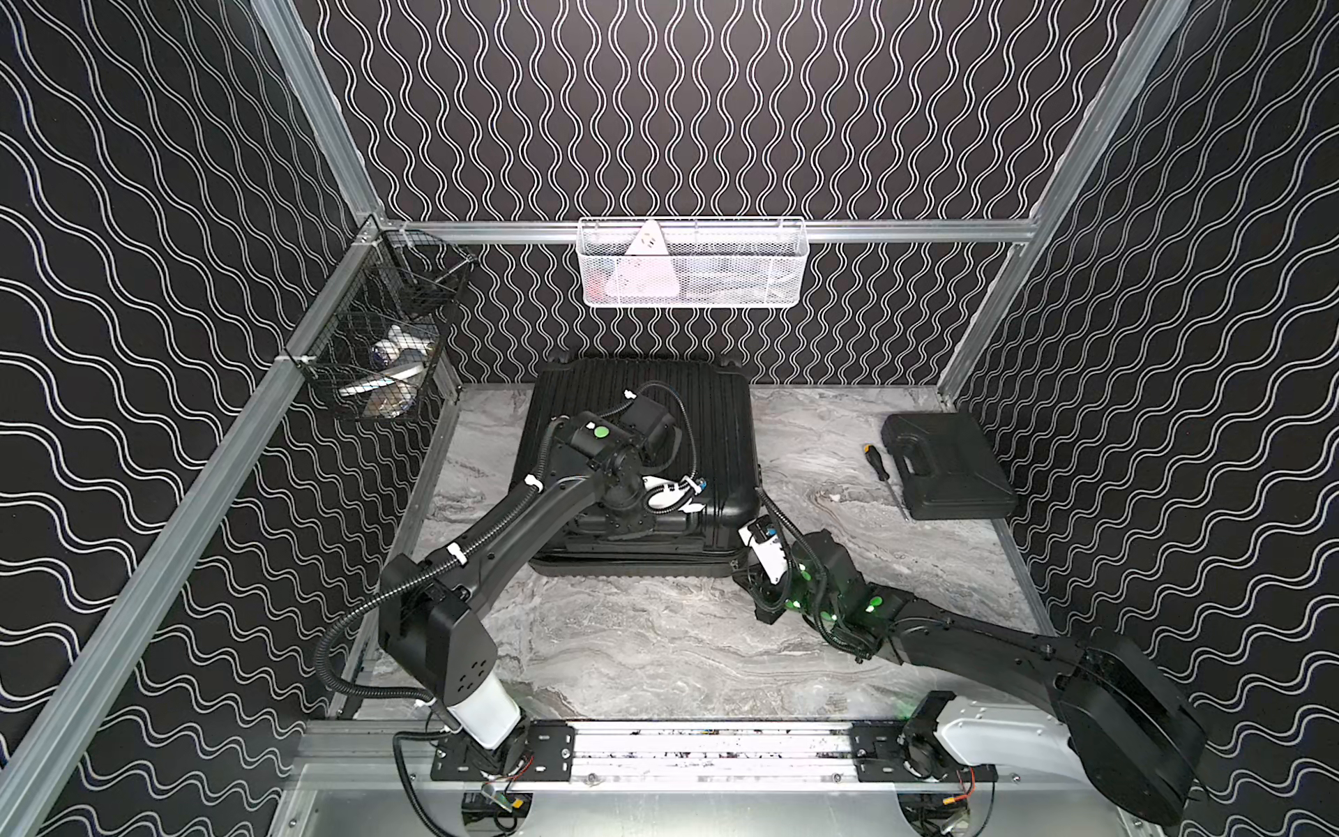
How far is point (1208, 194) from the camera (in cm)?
64.8
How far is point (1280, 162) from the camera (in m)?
0.568
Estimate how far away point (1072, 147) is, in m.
0.844
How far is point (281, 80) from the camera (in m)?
0.738
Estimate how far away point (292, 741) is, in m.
0.743
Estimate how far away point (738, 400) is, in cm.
91.2
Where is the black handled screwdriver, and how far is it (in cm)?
(874, 457), 108.2 cm
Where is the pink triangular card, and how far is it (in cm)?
(646, 270), 88.5 cm
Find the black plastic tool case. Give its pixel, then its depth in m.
(946, 464), 1.020 m
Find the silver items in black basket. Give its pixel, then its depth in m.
(397, 360), 0.872 m
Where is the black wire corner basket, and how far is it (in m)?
(372, 349), 0.856 m
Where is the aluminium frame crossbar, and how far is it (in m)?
(393, 229), 0.928 m
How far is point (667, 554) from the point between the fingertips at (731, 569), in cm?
10.6
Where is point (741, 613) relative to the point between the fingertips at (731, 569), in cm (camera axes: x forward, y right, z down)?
5.9, 2.3, 9.0
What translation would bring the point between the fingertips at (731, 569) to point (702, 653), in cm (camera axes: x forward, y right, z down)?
1.5, -4.6, 14.0
